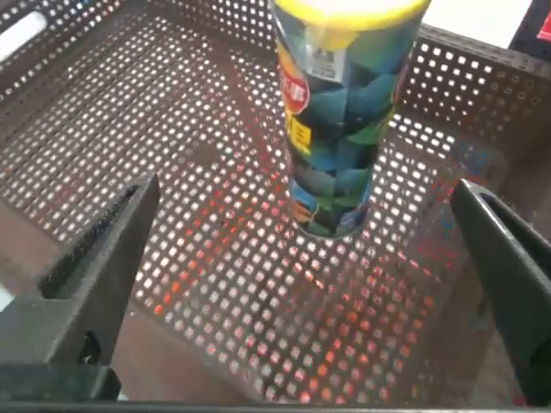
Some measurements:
Which one is deeper in the image, pixel (310, 63) or pixel (423, 127)?
pixel (423, 127)
Roughly how far is pixel (423, 127) from pixel (310, 63) in the actual scene (cm)? Round it. Number only.
22
Out of pixel (435, 368) and pixel (224, 249), which is closer in?
pixel (435, 368)
